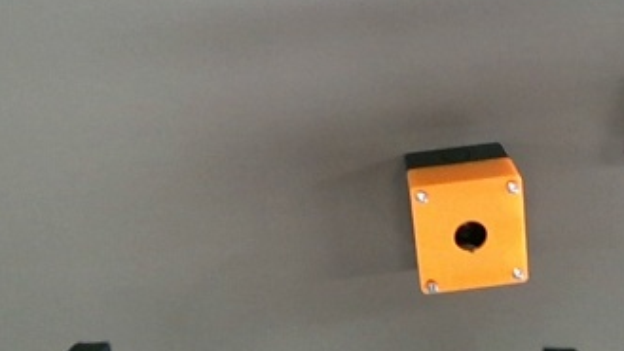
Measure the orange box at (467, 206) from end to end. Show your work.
Real size: about 9.5 cm
Edge pixels: (461, 148), (477, 288)
Apparent size = sqrt((477 - 461)^2 + (288 - 148)^2) = 141 px
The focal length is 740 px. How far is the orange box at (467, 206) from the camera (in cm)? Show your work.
Distance = focal length * real size / apparent size = 740 * 9.5 / 141 = 49.9 cm
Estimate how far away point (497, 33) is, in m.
0.504
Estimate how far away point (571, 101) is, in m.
0.521
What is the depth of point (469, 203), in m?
0.472
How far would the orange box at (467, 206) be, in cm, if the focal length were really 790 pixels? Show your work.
Distance = focal length * real size / apparent size = 790 * 9.5 / 141 = 53.2 cm
